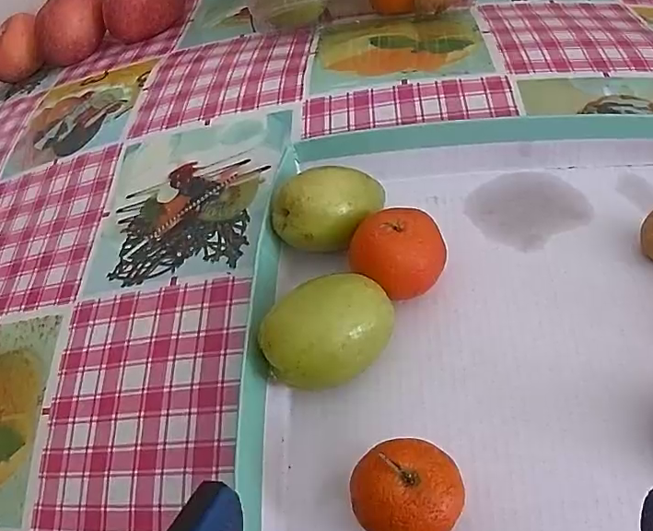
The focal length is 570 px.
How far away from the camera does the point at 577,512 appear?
16.5 centimetres

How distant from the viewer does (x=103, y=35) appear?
492 millimetres

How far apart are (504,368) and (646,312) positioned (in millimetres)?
67

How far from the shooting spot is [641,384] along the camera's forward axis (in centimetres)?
18.7

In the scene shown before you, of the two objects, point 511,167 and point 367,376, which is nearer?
point 367,376

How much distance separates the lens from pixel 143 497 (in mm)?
207

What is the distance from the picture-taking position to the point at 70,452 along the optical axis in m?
0.228

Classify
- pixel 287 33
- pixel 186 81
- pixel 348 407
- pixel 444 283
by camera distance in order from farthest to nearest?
pixel 287 33 → pixel 186 81 → pixel 444 283 → pixel 348 407

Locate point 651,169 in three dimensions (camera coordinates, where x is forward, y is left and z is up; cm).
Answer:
(25.5, -16.4, 5.5)

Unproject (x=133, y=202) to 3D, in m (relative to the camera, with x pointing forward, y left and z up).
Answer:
(0.323, 0.116, 0.039)

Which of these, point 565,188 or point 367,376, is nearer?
point 367,376

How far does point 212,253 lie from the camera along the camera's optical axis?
0.281 meters

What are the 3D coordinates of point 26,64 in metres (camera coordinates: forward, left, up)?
(0.488, 0.309, 0.206)

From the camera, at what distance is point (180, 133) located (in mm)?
347

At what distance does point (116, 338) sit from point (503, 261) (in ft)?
0.606

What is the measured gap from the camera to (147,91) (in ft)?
1.293

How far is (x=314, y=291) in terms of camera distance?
203 mm

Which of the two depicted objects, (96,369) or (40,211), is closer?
(96,369)

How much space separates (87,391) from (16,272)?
0.119 metres

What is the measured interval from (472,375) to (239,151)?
19.4 cm

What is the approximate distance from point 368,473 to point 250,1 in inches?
13.43

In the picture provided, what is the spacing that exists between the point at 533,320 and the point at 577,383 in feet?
0.106

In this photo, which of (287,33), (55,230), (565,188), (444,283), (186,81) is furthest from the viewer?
(287,33)
